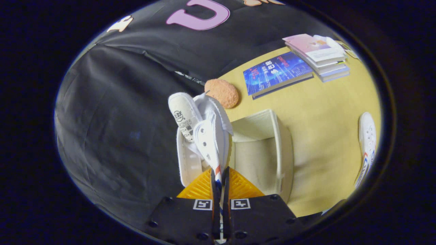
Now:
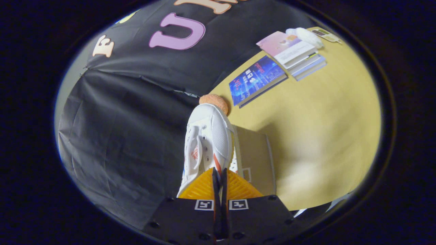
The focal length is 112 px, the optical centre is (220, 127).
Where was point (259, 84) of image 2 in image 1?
[282, 77]
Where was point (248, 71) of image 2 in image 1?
[268, 62]
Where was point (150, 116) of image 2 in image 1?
[144, 95]
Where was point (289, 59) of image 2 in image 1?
[321, 59]
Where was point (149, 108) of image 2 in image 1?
[144, 86]
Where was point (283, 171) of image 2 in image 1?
[297, 178]
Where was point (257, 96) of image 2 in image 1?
[278, 89]
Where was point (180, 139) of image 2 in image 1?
[173, 126]
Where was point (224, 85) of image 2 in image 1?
[237, 73]
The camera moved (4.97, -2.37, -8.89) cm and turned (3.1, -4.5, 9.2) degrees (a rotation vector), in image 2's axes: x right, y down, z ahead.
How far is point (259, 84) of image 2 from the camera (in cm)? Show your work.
Same point in image 1: (282, 77)
Lens distortion: too large to triangulate
Estimated depth ≈ 37.9 cm
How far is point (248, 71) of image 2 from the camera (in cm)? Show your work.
Same point in image 1: (268, 62)
Lens distortion: too large to triangulate
Estimated depth ≈ 44.5 cm
